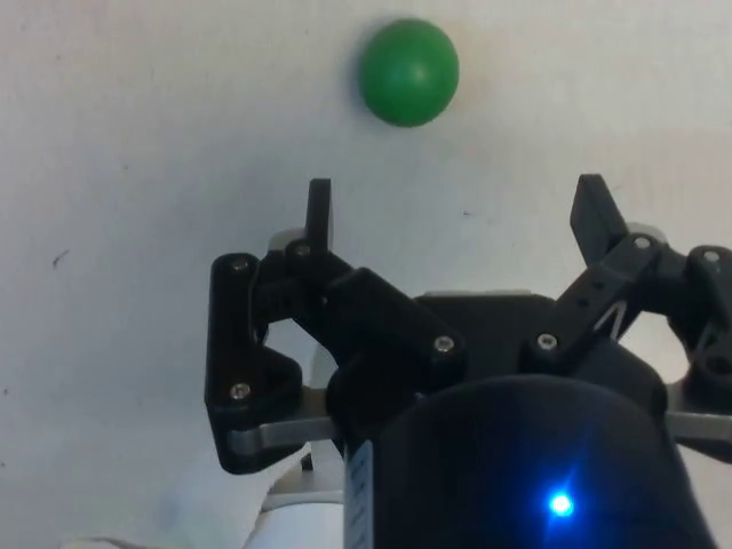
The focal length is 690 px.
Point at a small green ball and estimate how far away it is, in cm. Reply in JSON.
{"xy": [408, 71], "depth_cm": 28.4}
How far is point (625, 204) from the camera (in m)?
0.376
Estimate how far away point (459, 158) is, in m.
0.355
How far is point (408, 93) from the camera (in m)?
0.288
